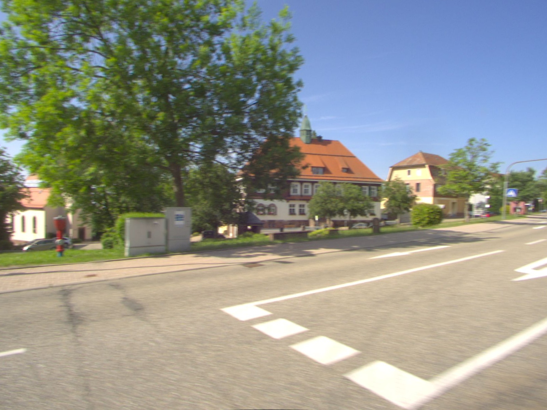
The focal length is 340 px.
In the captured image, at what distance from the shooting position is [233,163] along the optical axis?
14.1m

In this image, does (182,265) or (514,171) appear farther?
(514,171)

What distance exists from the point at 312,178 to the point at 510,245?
4940cm

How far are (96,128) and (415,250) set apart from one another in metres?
10.7

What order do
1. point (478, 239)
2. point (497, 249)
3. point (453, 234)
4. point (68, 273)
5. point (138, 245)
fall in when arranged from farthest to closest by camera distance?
1. point (453, 234)
2. point (478, 239)
3. point (497, 249)
4. point (138, 245)
5. point (68, 273)

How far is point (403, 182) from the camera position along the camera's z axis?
204 ft

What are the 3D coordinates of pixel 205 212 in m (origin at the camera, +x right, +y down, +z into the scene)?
(-9.17, 0.93, 45.05)

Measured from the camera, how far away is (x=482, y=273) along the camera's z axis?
736cm

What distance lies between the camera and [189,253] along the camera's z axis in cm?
1047

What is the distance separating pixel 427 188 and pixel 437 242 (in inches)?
2371

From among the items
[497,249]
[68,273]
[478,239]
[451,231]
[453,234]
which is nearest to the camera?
[68,273]

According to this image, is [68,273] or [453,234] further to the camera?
[453,234]

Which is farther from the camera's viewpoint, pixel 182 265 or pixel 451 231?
pixel 451 231

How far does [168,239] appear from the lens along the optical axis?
10615mm

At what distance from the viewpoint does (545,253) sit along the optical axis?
10.6 m

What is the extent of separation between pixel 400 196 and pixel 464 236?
42.3m

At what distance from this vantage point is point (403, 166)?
72930 millimetres

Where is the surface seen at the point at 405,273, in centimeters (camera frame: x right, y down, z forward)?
(289, 145, 738)

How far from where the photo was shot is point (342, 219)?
63992 mm

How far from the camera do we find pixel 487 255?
10092 millimetres

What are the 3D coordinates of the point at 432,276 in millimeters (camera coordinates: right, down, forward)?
(3321, 1439, 7033)

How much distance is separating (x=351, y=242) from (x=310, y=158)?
175 ft

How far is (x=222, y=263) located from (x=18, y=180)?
261ft
